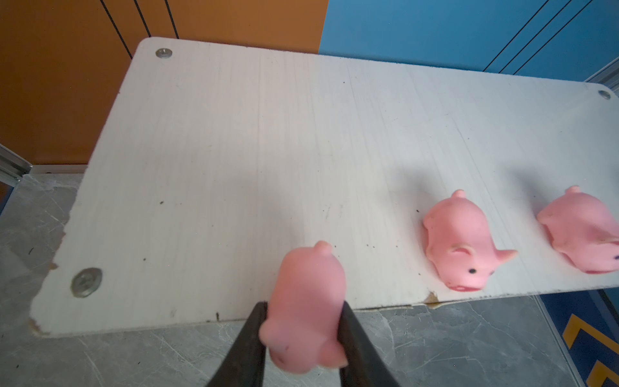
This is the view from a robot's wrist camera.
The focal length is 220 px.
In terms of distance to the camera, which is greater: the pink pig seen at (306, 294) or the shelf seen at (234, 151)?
The shelf
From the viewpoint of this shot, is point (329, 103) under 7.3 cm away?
No
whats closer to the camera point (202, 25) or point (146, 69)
Point (146, 69)
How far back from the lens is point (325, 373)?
~38.3 cm
